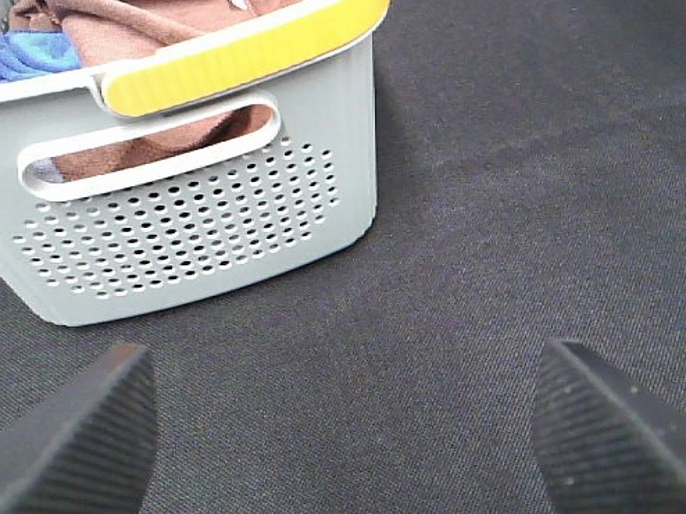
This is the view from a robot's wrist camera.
If I wanted my jaws lined up with the blue cloth @ (24, 56), how far would I slide sideways?
Answer: Left by 217 mm
Along the approach axis only, how far from the fingertips to the blue cloth @ (24, 56)?
Answer: 390 mm
